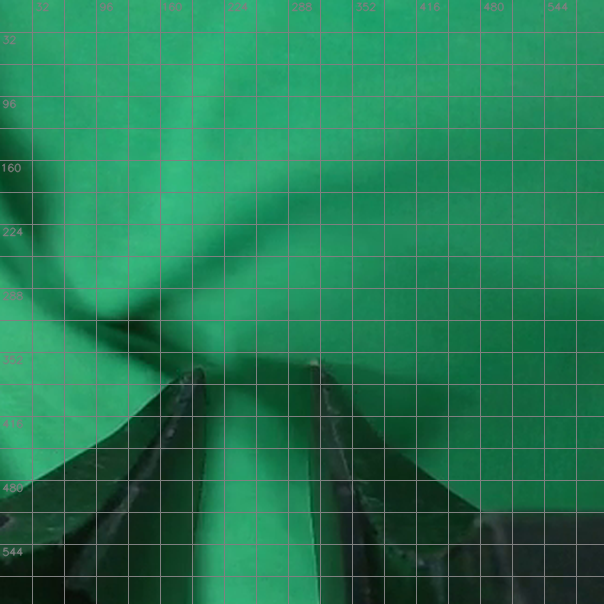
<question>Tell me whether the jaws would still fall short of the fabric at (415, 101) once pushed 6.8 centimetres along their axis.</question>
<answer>no</answer>
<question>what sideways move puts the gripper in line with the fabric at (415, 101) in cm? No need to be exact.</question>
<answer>3 to the right</answer>
